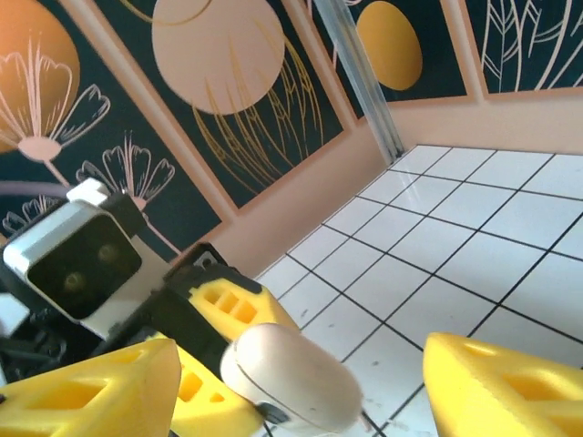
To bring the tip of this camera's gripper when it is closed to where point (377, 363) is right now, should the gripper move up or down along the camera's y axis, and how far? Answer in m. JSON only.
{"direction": "down", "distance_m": 0.139}

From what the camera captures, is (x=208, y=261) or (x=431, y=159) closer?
(x=208, y=261)

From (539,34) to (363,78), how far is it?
366 millimetres

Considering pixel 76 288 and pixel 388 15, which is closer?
pixel 76 288

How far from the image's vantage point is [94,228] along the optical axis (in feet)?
0.507

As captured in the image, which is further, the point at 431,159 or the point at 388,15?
the point at 431,159

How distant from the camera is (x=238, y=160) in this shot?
74.3 centimetres

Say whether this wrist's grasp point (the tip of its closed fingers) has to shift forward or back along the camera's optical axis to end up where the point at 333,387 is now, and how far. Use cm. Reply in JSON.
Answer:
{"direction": "forward", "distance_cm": 3.4}

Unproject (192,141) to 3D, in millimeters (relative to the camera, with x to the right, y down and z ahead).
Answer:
(-191, -157, 696)

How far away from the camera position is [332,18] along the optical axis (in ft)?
2.444

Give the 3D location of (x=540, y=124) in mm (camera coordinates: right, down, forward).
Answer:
(397, -156, 567)

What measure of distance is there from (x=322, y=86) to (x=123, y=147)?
42.9 centimetres

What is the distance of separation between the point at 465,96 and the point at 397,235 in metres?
0.286

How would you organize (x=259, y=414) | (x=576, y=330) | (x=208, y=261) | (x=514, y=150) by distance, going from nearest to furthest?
(x=259, y=414)
(x=208, y=261)
(x=576, y=330)
(x=514, y=150)

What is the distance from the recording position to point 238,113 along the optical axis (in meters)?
0.723

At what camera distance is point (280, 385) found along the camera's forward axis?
0.122 m

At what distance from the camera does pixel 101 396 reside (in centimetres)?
6.4

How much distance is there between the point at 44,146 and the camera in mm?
591

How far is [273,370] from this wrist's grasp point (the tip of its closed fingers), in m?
0.033

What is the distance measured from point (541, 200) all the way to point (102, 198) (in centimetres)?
56.3

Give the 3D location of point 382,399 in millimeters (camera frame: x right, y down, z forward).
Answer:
(102, 198, 401)

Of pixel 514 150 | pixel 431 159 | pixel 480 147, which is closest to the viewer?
pixel 514 150

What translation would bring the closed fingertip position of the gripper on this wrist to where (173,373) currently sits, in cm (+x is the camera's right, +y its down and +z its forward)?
(-3.2, 0.4, -0.2)

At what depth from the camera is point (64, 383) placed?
7.0 cm

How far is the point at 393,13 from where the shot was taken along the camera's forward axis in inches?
25.82

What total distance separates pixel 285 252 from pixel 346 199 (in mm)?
188

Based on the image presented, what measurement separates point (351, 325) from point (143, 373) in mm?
463
